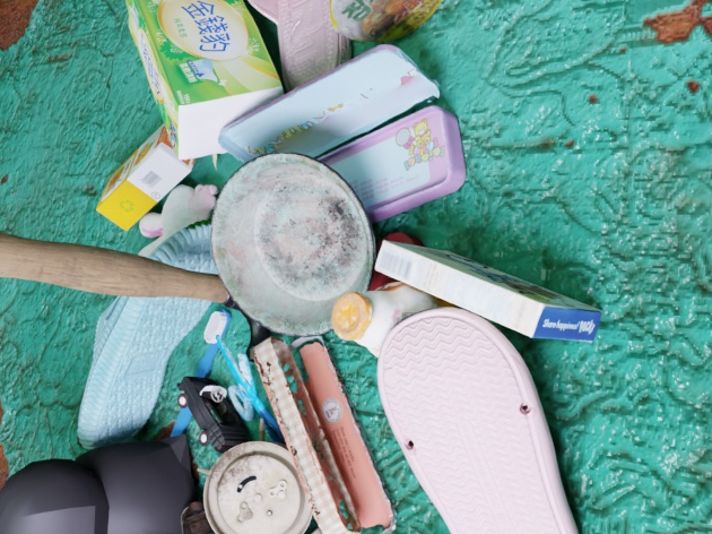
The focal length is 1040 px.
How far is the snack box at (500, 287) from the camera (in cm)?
75.5
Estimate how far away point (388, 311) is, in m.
0.761
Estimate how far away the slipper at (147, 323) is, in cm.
101.8
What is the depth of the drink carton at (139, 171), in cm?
108.0
